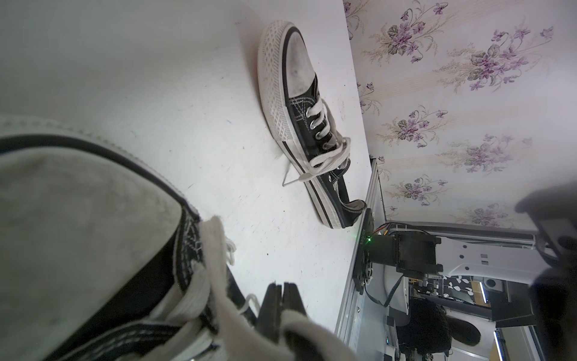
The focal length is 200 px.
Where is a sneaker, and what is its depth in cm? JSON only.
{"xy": [309, 139], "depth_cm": 20.3}
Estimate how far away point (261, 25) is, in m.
0.195
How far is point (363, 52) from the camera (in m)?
0.558
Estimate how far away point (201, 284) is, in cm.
8.2
